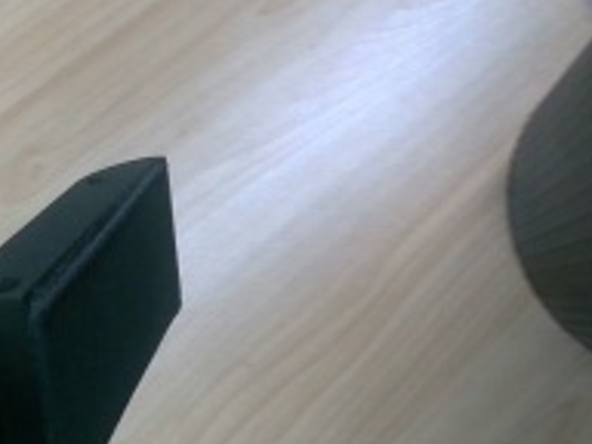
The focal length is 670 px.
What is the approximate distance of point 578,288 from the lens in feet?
1.02

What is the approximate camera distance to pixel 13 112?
1.316 ft

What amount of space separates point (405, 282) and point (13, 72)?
0.26 meters

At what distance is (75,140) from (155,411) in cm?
15.8

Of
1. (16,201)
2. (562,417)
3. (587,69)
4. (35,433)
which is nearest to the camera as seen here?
(35,433)

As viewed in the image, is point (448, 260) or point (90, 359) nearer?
point (90, 359)

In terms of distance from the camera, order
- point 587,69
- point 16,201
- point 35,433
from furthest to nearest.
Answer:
point 16,201 > point 587,69 > point 35,433

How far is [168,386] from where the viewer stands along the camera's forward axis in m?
0.38

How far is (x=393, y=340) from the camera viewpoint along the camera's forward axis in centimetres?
37.5

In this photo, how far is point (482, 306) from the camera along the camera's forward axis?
0.38m

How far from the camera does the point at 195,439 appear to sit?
373 mm

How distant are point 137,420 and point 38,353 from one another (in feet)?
1.06

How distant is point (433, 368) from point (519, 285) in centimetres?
6.8

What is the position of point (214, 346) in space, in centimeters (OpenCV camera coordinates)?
(-4.3, 6.7, 37.9)

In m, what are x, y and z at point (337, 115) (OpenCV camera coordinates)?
(0.026, -0.063, 0.394)

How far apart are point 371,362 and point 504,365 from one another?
74mm

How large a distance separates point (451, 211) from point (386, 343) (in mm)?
84

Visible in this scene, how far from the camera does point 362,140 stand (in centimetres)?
39.1

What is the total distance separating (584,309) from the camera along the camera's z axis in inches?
12.54

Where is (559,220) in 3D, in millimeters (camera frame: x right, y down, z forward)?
(124, 0, 304)

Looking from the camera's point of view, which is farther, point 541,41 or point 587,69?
point 541,41

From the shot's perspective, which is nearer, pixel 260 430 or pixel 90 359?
pixel 90 359

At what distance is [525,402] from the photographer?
14.45 inches
